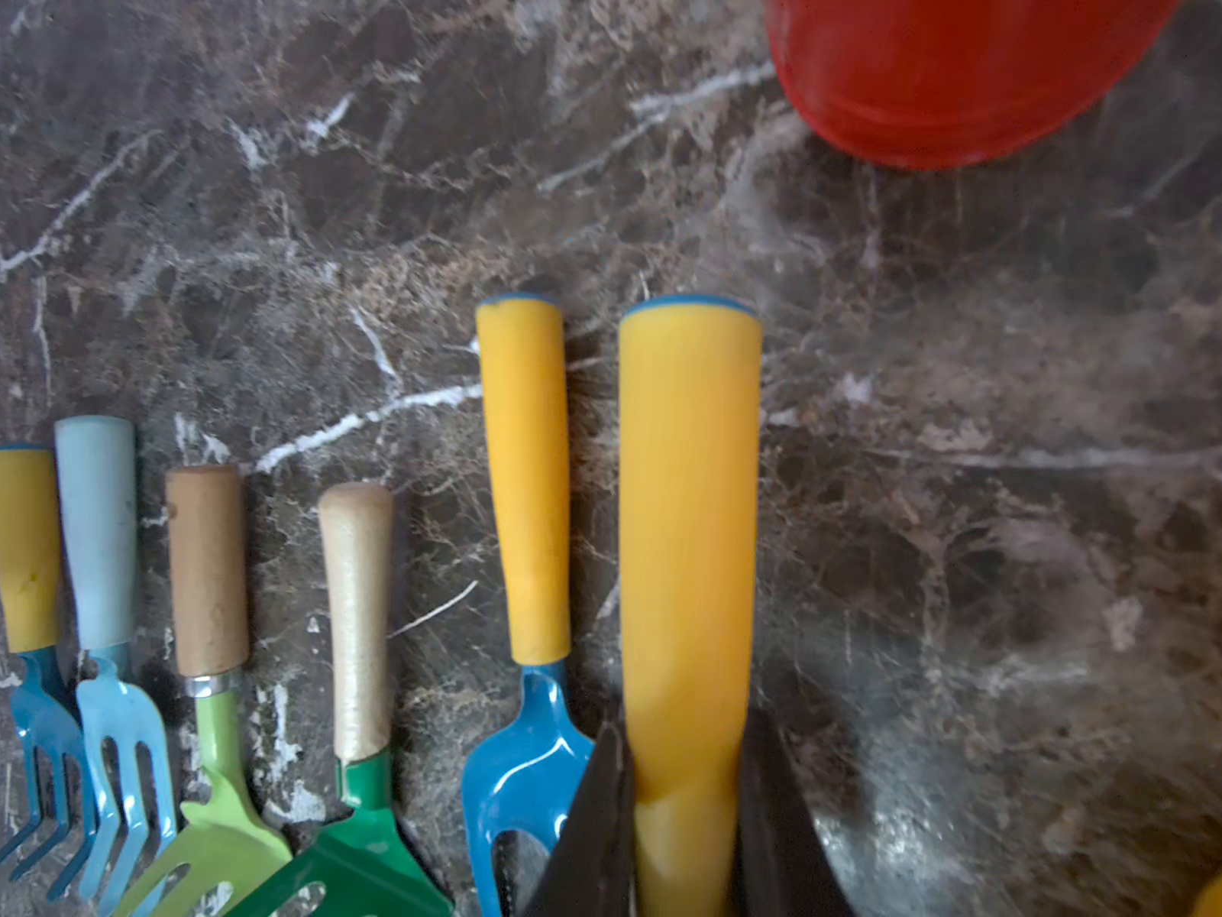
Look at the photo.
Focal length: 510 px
If a scanner bar swept this photo starting at its right side, which would it pass over later, the wooden handle at (205,491) or the yellow handle at (520,326)?
the wooden handle
If a push sent the wooden handle at (205,491) sliding away from the yellow handle at (520,326), which direction would it head from the camera's viewpoint, right or left?
left
If you slide a card upward over the picture from the bottom, which of the wooden handle at (205,491) or the yellow handle at (520,326) disappears sooner?
the wooden handle
